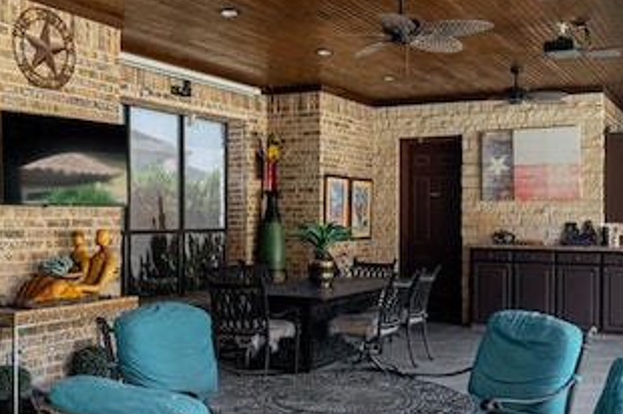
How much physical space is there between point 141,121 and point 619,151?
5.99 metres

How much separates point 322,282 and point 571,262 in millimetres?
3650

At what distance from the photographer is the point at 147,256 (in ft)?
25.9

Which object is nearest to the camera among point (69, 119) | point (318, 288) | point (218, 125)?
point (69, 119)

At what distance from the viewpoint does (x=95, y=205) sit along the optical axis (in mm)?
6151

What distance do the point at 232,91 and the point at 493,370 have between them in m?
5.89

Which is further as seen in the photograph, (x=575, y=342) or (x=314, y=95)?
(x=314, y=95)

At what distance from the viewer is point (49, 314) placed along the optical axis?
5264 mm

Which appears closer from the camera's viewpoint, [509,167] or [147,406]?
[147,406]

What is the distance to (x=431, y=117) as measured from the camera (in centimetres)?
1051

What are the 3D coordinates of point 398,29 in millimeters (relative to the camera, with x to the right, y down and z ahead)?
(575, -1163, 5200)

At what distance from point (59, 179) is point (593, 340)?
6176mm

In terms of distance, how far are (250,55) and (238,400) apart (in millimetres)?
4980

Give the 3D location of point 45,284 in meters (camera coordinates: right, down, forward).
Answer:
(-1.85, 0.54, 5.42)

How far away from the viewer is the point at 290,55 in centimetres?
783

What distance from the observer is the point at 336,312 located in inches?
274

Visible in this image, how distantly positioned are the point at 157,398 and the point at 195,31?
5.13 metres

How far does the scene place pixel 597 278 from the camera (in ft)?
30.0

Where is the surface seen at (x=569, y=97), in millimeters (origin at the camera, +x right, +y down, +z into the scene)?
(3157, -1330, 9601)

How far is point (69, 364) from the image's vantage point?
5.81 meters

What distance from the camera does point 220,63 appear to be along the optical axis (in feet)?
26.8

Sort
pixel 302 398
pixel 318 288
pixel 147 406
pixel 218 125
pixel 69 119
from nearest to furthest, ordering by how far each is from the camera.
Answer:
1. pixel 147 406
2. pixel 302 398
3. pixel 69 119
4. pixel 318 288
5. pixel 218 125

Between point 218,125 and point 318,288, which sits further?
point 218,125
